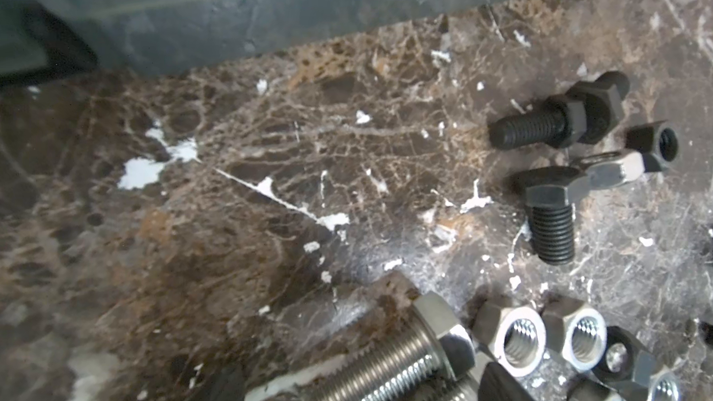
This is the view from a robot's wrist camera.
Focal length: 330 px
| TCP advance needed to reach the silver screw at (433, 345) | 0.3 inches |
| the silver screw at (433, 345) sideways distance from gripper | right by 0.9 inches |
